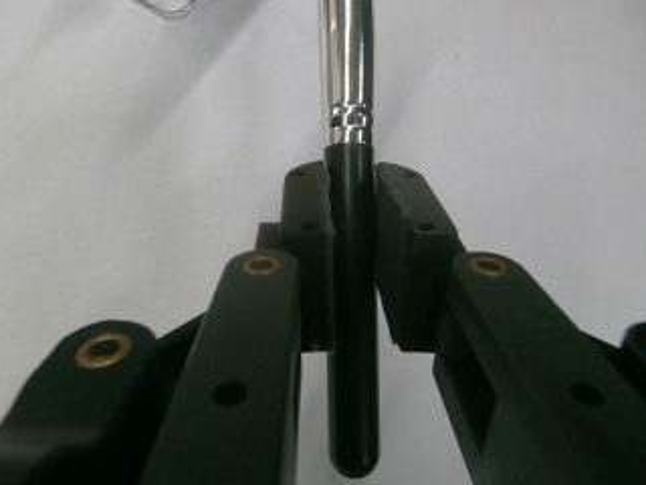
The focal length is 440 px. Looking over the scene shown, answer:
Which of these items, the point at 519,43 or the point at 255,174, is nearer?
the point at 255,174

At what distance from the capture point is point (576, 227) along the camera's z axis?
0.18 m

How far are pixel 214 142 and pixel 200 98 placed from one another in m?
0.02

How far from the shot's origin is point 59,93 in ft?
0.58

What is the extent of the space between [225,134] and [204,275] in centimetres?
6.0

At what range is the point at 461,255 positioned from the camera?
8.1 cm

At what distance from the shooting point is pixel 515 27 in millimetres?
217

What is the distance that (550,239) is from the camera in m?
0.18

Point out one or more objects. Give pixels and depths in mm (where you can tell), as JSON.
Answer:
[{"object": "silver ferrule", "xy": [348, 61]}, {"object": "organizer", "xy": [160, 11]}, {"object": "black handle", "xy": [352, 304], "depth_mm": 99}]

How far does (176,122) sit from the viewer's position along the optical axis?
0.18m

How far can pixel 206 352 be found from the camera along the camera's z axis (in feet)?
0.19

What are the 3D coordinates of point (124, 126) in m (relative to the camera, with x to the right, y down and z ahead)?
(-0.080, -0.047, 0.175)

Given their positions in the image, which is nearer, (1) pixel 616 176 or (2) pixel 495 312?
(2) pixel 495 312

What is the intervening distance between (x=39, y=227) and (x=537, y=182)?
0.20 metres

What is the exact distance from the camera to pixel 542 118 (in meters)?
0.20

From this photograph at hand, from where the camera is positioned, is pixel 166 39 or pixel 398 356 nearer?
pixel 398 356

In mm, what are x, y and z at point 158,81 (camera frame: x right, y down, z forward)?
(-69, -68, 183)

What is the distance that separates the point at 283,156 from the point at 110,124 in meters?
0.07
